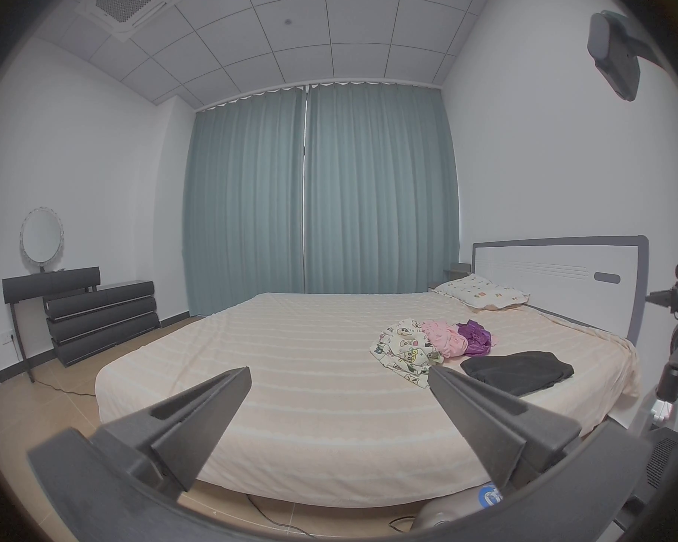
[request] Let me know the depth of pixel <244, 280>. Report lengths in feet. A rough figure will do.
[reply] 7 feet
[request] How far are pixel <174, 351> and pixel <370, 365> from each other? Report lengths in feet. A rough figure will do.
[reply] 2 feet
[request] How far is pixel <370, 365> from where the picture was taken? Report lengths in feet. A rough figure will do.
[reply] 2 feet
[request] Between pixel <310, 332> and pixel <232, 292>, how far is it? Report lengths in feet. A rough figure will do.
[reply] 6 feet
